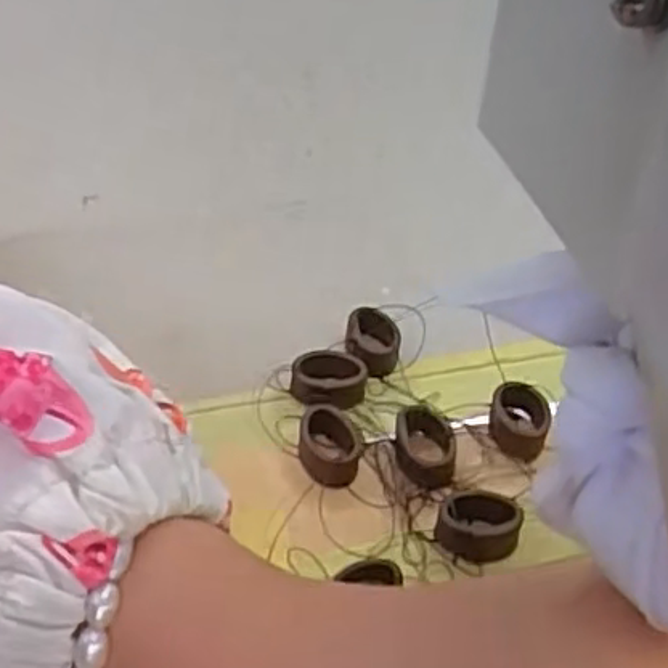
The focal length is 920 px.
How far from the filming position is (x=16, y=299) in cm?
18.1

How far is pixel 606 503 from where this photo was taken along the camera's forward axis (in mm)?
144

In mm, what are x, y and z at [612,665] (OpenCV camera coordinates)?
(44, 53, 149)

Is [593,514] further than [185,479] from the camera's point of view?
No

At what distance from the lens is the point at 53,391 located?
0.16 meters

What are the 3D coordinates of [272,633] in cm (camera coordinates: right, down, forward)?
(-1.0, 5.0, 15.6)

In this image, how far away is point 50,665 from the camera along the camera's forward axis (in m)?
0.15

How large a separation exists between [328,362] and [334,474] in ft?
0.11

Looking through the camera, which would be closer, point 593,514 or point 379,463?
point 593,514

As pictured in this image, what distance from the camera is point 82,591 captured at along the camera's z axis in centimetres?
15.2

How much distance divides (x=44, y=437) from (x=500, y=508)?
0.380 ft

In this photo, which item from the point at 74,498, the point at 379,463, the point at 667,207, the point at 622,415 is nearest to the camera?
the point at 622,415

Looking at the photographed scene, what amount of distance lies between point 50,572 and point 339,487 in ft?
0.32

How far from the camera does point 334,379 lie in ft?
0.84

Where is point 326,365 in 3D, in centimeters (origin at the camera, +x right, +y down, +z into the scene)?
(-0.2, 0.9, 25.8)

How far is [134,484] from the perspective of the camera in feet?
0.52

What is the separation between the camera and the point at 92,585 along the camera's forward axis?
153mm

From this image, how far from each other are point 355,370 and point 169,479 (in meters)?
0.10

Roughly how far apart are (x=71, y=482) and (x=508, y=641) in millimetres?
77

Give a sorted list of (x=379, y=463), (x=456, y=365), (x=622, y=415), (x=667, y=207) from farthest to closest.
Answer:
(x=667, y=207) → (x=456, y=365) → (x=379, y=463) → (x=622, y=415)

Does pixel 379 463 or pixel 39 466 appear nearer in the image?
pixel 39 466

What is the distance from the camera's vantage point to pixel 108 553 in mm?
153
